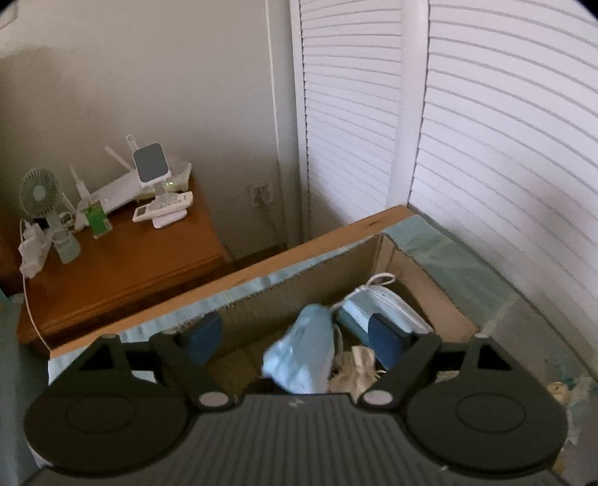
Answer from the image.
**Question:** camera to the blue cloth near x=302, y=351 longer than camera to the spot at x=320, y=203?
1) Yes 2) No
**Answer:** 2

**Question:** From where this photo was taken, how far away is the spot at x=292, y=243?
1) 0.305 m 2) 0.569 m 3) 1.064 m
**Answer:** 3

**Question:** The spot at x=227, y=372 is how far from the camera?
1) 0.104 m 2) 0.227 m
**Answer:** 2

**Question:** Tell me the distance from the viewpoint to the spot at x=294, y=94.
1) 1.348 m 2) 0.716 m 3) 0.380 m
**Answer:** 2

